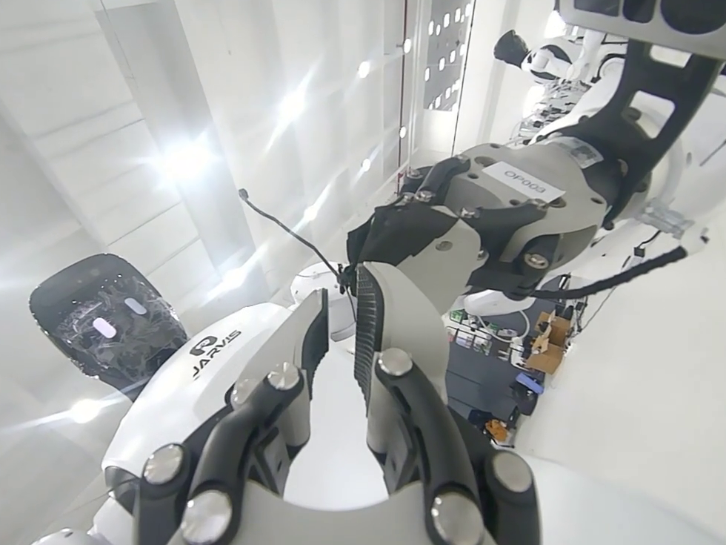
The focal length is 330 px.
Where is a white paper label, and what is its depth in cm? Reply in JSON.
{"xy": [514, 178], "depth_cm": 15.9}
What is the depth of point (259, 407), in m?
0.08
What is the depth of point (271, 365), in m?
0.09
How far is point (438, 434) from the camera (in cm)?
7.0
